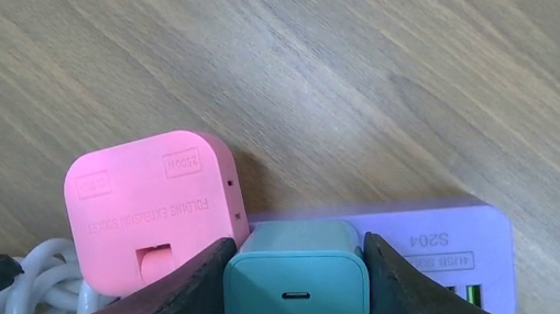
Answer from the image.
The teal charger plug is the target; the vertical direction the pink cube adapter needs to travel in the image is down.
Measured against the teal charger plug, the purple power strip falls to the right in the image.
Left/right direction to push the pink cube adapter to the teal charger plug: right.
